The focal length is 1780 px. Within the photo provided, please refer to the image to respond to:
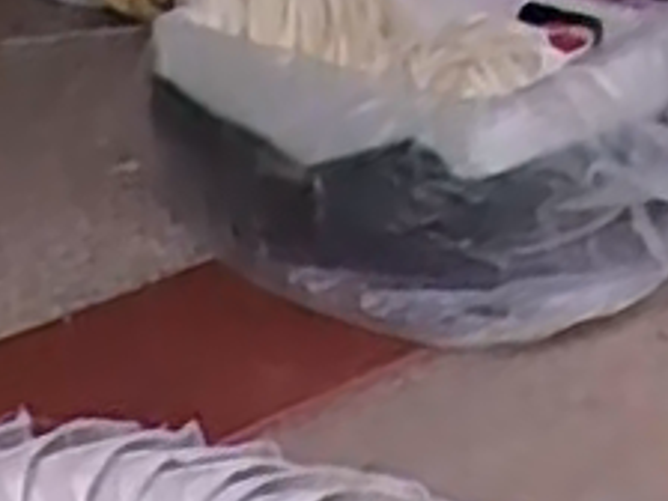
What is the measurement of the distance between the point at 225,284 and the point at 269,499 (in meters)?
0.396

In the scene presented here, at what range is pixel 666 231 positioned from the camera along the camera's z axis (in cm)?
125.0

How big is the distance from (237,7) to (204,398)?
0.343 meters

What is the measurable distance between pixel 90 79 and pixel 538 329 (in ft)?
1.931

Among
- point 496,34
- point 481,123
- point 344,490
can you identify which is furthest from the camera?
point 496,34

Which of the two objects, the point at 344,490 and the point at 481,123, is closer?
the point at 344,490

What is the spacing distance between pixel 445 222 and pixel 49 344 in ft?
0.959

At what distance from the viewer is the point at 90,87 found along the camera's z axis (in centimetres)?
160.0

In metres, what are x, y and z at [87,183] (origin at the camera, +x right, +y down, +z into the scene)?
(-0.202, -0.055, 1.462)

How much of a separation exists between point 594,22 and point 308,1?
22.4 centimetres

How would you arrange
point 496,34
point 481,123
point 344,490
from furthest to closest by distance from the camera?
point 496,34
point 481,123
point 344,490

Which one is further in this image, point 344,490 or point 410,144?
point 410,144

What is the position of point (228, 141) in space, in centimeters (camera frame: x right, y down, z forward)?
(-7.5, -7.7, 126.2)

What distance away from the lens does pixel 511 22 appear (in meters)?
1.359

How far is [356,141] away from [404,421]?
0.202 m

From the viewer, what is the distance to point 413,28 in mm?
1445

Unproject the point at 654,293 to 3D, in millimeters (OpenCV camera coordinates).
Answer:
(230, 31, 1282)

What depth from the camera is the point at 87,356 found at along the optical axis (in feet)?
4.043

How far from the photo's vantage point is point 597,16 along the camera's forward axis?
1320 mm

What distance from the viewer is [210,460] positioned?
0.980 meters

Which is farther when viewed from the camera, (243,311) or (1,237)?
(1,237)

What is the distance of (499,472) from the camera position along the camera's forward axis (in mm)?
1132

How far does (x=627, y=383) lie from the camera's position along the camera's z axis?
48.35 inches
